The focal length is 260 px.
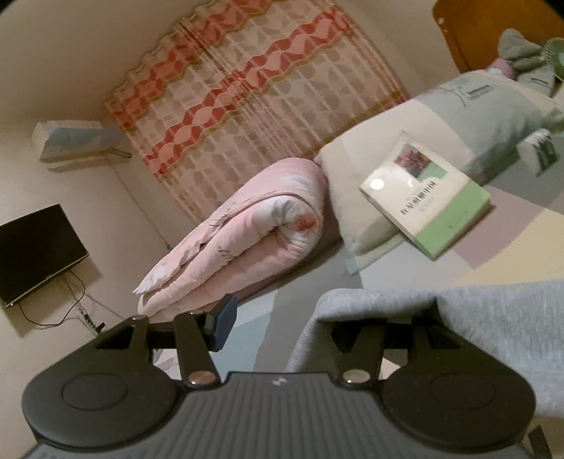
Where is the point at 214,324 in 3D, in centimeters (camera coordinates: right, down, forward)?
(-2.7, 3.6, 10.4)

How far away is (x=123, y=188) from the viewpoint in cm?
212.4

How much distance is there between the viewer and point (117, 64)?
171.7 cm

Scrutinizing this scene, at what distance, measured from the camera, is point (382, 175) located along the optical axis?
0.514 m

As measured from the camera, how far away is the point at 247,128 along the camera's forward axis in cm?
207.2

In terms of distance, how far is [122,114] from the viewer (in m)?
2.129

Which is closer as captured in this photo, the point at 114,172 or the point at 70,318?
the point at 70,318

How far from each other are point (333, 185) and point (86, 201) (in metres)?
1.929

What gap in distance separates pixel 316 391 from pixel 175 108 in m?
2.546

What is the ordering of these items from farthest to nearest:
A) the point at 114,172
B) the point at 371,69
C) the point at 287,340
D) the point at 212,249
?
the point at 114,172 → the point at 371,69 → the point at 212,249 → the point at 287,340

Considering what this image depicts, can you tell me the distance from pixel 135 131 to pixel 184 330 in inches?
108.00

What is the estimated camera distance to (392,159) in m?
0.503

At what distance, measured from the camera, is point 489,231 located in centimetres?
32.2

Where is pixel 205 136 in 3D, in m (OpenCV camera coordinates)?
(-0.648, -0.897, 2.126)

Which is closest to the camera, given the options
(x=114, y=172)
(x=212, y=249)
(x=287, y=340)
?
(x=287, y=340)

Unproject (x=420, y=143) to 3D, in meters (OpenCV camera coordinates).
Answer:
(0.289, -0.195, 0.459)

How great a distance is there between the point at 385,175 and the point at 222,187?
192.6 cm

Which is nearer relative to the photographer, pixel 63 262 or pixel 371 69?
pixel 63 262

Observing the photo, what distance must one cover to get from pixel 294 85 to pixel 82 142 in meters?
1.823

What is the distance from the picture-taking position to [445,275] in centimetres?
33.1

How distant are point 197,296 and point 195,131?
1784 millimetres

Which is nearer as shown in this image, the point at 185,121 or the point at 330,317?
the point at 330,317

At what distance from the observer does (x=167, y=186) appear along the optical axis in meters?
2.327
